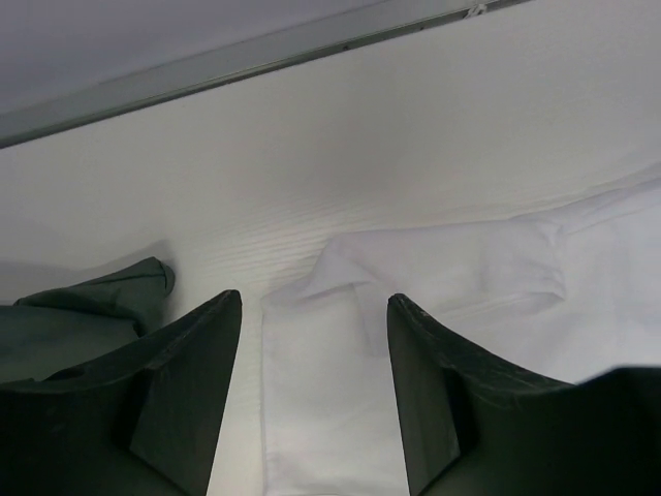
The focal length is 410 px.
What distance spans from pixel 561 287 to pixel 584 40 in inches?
5.97

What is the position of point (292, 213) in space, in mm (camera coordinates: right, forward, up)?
(-22, 264, 27)

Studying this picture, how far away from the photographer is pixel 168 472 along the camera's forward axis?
0.279ft

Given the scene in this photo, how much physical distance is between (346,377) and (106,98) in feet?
0.857

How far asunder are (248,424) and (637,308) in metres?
0.250

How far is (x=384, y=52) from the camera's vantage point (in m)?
0.260

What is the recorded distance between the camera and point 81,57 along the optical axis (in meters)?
0.265

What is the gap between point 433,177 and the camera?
0.254m

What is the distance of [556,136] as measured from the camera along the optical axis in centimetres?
24.5

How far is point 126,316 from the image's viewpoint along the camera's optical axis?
249mm

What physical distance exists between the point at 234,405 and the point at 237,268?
0.091 metres

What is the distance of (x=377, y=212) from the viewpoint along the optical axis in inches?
10.13

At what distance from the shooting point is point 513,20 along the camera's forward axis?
9.85 inches

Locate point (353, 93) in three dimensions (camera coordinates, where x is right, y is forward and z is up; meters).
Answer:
(0.018, 0.261, 0.105)

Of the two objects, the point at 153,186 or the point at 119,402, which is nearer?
the point at 119,402

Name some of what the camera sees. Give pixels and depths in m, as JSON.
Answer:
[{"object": "dark grey t-shirt", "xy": [84, 321], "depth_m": 0.243}]

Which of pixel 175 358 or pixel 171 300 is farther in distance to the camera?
pixel 171 300
